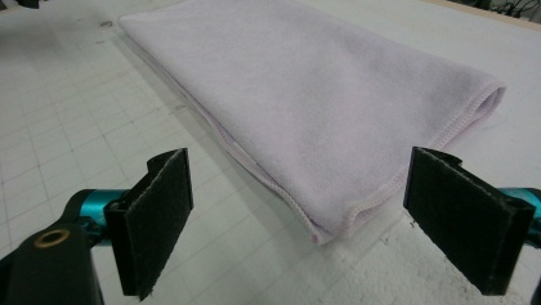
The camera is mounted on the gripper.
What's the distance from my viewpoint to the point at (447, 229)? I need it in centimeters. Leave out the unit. 7.9
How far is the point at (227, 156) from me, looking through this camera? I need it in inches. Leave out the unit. 7.8
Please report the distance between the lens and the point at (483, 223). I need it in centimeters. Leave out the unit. 6.8
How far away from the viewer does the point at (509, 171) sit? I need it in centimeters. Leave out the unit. 17.8
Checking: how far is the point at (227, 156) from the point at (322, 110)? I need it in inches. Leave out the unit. 3.4
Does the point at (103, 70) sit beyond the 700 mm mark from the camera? No
